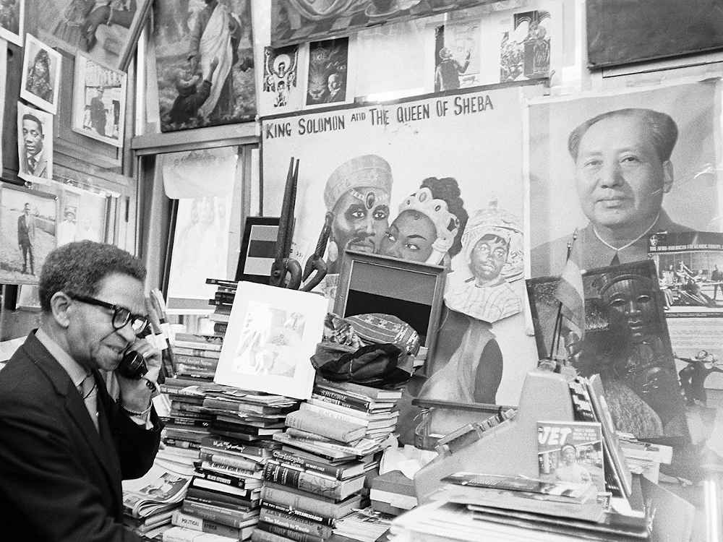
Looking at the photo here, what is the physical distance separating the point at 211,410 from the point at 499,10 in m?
1.82

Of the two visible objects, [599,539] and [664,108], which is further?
[664,108]

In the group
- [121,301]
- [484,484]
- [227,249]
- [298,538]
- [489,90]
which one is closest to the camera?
[484,484]

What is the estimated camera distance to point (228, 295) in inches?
84.7

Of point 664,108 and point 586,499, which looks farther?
point 664,108

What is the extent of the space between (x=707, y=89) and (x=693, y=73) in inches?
3.4

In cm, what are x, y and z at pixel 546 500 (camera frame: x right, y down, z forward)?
(33, 41, 102)

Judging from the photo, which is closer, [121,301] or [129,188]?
[121,301]

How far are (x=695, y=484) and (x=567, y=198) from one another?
3.35 ft

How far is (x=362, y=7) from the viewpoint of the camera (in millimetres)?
2414

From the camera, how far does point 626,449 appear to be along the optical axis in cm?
169

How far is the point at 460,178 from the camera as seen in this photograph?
2.22 m

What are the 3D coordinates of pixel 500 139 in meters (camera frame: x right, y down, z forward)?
(0.53, -0.50, 2.17)

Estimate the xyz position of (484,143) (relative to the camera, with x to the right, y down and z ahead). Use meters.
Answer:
(0.47, -0.49, 2.20)

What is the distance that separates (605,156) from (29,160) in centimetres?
224

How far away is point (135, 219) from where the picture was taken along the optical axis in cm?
297

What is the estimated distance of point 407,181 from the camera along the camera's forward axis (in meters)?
2.31

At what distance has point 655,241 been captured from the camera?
1943 mm

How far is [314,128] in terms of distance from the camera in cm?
247

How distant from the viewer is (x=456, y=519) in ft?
3.37

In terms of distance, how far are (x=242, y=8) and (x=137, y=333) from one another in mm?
1834

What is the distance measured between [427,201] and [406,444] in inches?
37.0

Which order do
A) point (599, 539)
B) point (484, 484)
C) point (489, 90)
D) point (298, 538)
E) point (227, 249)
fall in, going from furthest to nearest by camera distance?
point (227, 249) → point (489, 90) → point (298, 538) → point (484, 484) → point (599, 539)
